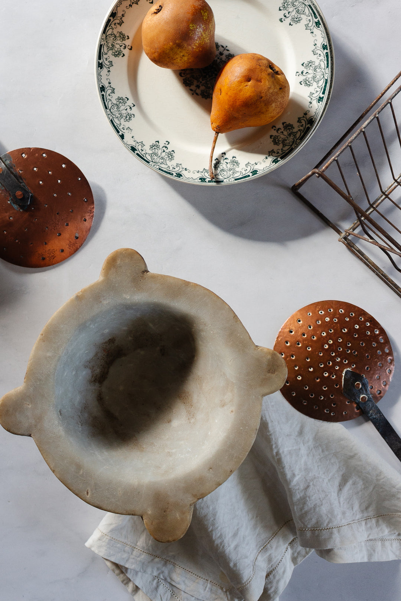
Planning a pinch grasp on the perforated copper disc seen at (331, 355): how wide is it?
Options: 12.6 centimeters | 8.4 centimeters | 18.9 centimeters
12.6 centimeters
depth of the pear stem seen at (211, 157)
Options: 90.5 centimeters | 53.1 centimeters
53.1 centimeters
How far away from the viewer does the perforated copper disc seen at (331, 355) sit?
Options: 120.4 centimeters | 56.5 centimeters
56.5 centimeters
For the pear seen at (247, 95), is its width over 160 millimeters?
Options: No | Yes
No
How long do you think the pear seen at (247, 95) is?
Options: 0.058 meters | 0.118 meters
0.118 meters
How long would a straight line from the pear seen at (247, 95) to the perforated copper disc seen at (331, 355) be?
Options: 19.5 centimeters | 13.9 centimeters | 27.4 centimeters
27.4 centimeters
